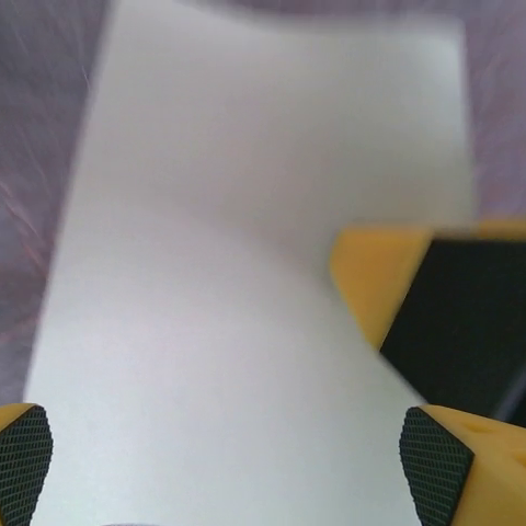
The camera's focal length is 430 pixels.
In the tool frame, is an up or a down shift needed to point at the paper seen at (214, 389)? Down
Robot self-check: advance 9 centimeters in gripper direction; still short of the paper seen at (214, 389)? No
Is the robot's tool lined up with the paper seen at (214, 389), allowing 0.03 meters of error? No
